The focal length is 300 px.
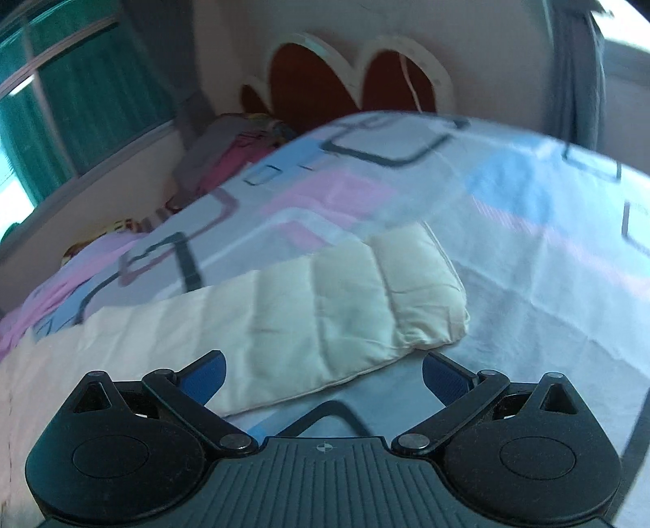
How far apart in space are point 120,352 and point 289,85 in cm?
133.4

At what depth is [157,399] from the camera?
72 mm

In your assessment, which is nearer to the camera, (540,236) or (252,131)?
(540,236)

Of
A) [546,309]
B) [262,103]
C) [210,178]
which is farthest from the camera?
[262,103]

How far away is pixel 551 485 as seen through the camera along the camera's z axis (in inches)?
1.40

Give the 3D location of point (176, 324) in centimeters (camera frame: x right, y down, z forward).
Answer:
(-17.5, 4.6, 31.2)

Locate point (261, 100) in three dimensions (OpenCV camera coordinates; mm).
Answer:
(-374, -996, 1396)

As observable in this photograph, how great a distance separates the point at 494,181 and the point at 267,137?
1107 mm

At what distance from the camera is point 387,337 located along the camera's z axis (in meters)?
0.232

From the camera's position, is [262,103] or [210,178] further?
[262,103]

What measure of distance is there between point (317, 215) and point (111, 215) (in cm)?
167.5

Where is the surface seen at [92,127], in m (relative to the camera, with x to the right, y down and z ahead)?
(-1.391, -0.915, 1.178)

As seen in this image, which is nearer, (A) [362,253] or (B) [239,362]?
(B) [239,362]

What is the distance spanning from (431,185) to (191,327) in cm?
34.4

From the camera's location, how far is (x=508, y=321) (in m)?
0.208

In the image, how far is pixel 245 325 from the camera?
11.18 inches

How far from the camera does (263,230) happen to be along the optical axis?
1.339ft

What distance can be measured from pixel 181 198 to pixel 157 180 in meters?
0.362

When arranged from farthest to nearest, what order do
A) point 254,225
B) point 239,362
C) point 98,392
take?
point 254,225
point 239,362
point 98,392

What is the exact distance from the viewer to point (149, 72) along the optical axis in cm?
123.8

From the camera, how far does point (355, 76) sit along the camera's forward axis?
90.1 centimetres

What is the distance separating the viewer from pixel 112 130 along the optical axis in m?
1.267

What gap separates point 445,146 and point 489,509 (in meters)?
0.521
